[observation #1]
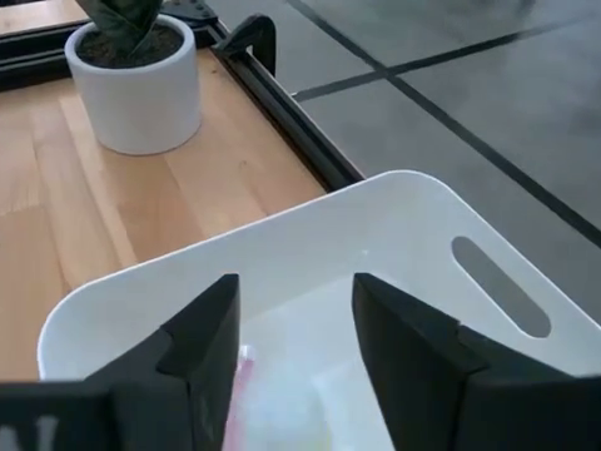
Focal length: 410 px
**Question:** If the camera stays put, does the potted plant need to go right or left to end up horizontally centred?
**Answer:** Right.

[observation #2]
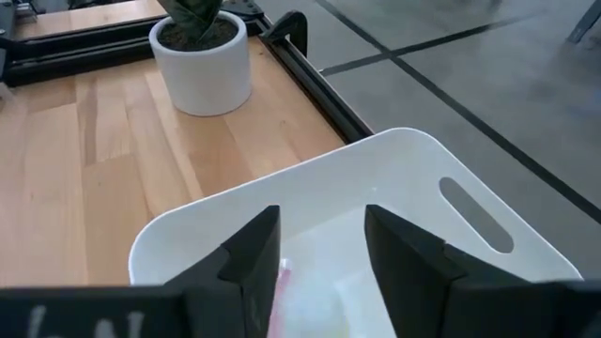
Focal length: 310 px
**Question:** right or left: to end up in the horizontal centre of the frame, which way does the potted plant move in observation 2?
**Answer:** Right.

